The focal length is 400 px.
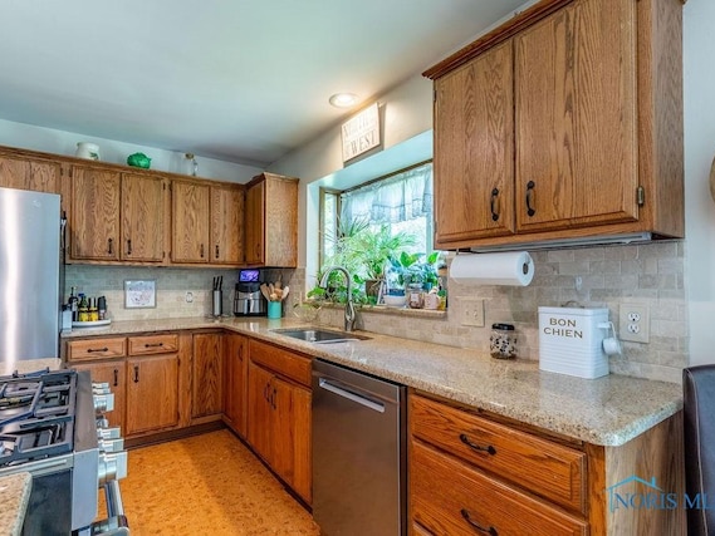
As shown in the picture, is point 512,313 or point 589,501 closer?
point 589,501

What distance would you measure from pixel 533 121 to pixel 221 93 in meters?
1.91

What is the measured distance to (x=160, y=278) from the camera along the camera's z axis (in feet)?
11.5

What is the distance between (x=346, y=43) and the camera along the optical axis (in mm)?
2003

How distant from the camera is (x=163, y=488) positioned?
2.24m

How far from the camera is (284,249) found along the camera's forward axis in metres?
3.44

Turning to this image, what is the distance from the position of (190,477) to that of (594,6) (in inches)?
116

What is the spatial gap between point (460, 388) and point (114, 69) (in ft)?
7.96

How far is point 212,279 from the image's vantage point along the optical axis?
149 inches

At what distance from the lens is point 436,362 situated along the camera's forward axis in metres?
1.67

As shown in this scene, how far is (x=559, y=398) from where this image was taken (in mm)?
1163

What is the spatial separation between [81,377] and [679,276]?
6.43ft

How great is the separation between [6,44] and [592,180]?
270 cm

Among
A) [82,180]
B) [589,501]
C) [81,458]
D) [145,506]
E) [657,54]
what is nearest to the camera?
[81,458]

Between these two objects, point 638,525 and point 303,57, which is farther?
point 303,57

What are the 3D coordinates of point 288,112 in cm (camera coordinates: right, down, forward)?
(-49, -109, 278)

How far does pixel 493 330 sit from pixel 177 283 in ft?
9.46

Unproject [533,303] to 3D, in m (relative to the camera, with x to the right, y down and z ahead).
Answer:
(0.74, 0.15, 1.72)

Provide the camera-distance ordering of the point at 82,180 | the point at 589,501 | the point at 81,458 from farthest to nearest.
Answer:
the point at 82,180 → the point at 589,501 → the point at 81,458

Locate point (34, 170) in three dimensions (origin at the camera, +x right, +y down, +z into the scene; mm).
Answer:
(-2252, -683, 2692)

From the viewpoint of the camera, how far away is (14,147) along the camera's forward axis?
2680mm

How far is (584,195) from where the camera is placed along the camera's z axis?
51.0 inches

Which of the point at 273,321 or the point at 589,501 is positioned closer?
the point at 589,501
